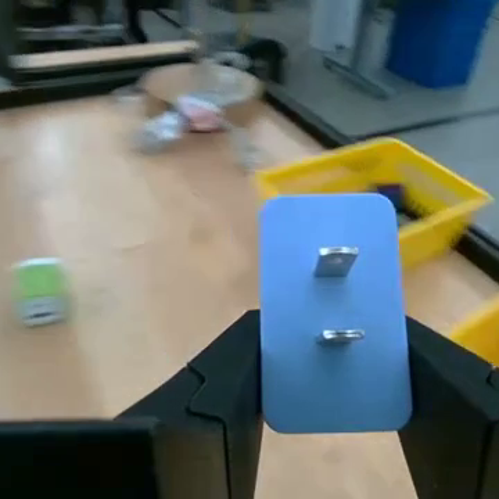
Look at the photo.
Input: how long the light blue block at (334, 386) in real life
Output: close to 1.8 inches
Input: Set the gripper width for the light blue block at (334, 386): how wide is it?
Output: About 1.1 inches across.
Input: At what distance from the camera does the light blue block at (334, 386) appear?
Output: Roughly 3.3 inches.
